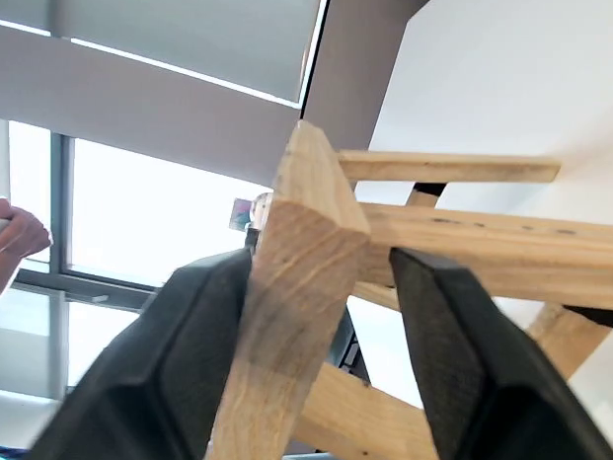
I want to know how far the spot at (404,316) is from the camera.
Approximately 86 millimeters
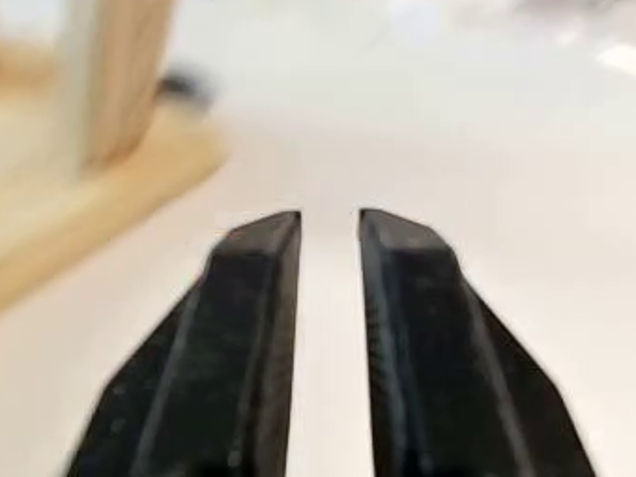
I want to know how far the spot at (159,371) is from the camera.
Approximately 65 millimeters
